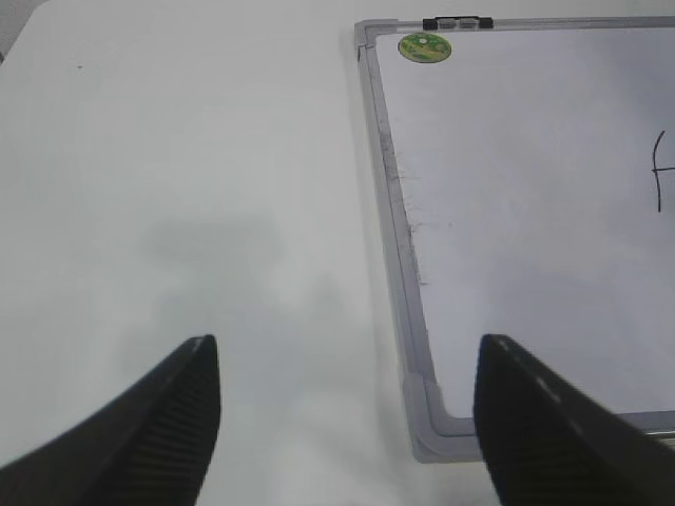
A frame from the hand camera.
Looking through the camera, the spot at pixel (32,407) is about 30.8 cm away.
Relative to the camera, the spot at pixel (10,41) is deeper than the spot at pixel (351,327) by 29.9 cm.
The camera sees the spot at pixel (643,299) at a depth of 34.9 cm.
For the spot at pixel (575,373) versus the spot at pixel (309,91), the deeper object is the spot at pixel (309,91).
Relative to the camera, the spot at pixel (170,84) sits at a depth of 49.6 cm.
